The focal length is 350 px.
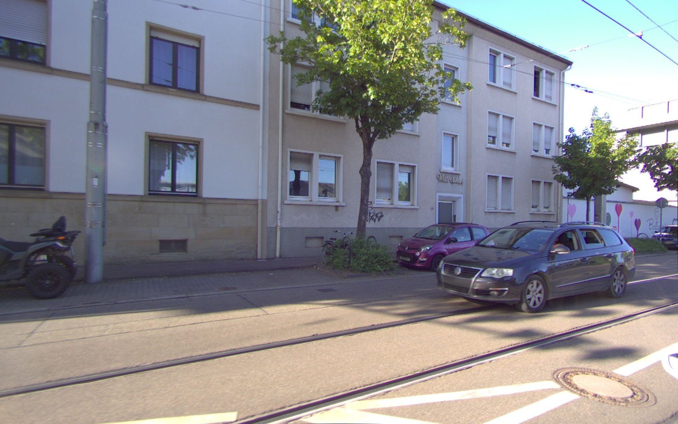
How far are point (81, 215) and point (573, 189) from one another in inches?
827

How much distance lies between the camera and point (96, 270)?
25.9 ft

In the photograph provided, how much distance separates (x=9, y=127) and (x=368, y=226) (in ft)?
36.4

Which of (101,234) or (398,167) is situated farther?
(398,167)

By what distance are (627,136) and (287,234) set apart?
18.7m

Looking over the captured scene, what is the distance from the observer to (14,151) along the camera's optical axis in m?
9.02

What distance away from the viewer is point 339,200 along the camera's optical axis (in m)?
13.3

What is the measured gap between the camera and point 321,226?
12949 millimetres

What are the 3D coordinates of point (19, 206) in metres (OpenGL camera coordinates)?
(-8.00, 0.20, -8.65)

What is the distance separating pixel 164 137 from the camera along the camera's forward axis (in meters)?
10.4

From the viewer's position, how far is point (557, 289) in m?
6.15

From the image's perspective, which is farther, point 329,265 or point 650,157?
point 650,157

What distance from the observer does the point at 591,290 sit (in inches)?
292

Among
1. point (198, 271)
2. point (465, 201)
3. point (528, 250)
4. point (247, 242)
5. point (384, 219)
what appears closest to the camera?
point (528, 250)

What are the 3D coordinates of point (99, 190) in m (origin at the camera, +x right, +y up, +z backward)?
(-5.50, 0.53, -7.89)

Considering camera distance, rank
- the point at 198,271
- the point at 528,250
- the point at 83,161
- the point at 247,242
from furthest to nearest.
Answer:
the point at 247,242, the point at 198,271, the point at 83,161, the point at 528,250

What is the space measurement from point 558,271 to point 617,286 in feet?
6.69

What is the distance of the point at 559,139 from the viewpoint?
2100 cm

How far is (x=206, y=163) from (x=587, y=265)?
1010cm

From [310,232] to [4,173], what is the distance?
333 inches

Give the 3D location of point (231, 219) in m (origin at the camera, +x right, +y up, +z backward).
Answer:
(-3.57, -0.16, -11.28)

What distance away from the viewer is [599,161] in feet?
55.0

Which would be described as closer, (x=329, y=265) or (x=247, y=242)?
(x=329, y=265)
